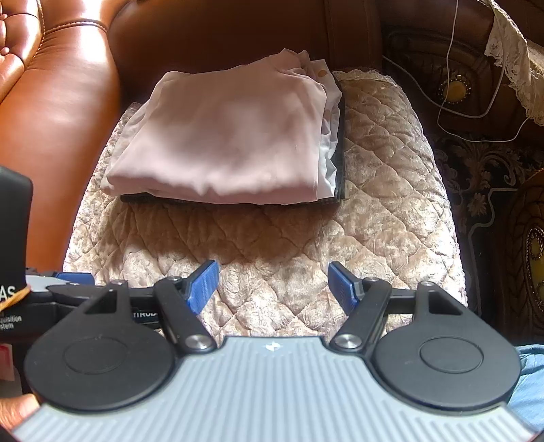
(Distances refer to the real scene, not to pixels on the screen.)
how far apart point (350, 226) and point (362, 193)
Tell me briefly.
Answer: Just about 4.1 centimetres.
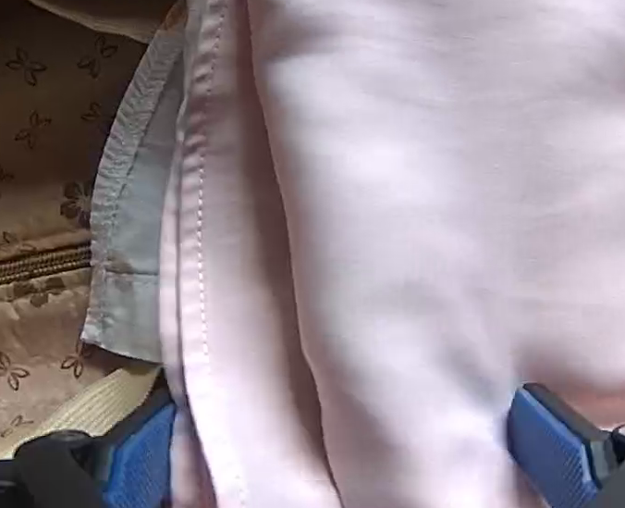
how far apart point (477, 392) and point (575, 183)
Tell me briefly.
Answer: Just about 5.5 centimetres.
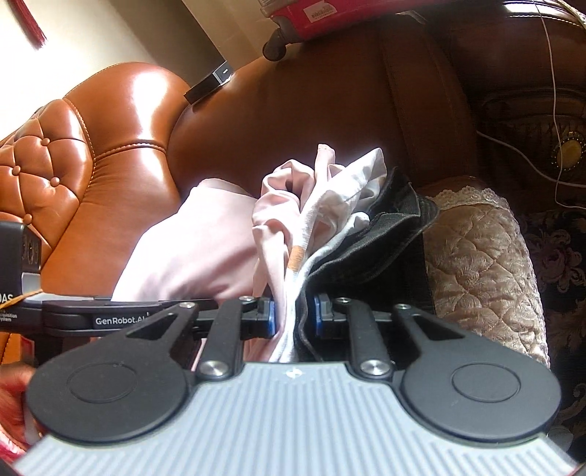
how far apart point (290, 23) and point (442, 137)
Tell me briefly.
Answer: Just about 33.9 centimetres.
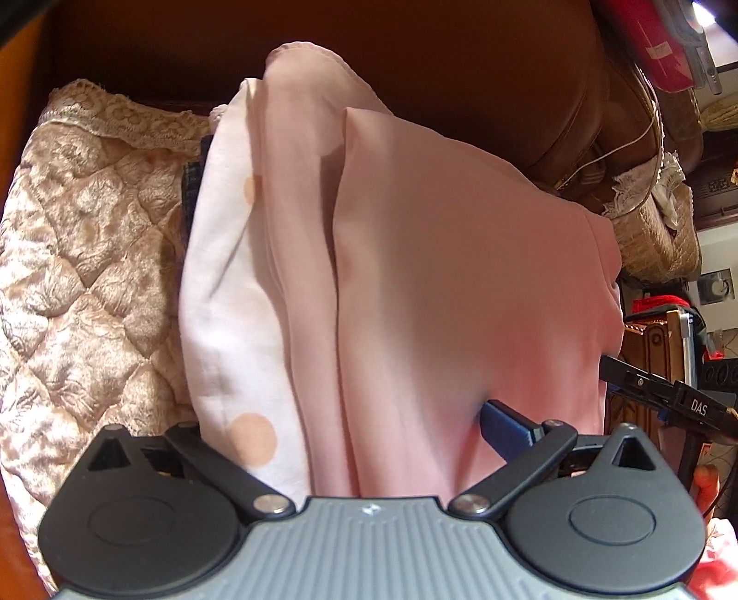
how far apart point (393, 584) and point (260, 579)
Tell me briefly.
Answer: Just about 2.1 centimetres.
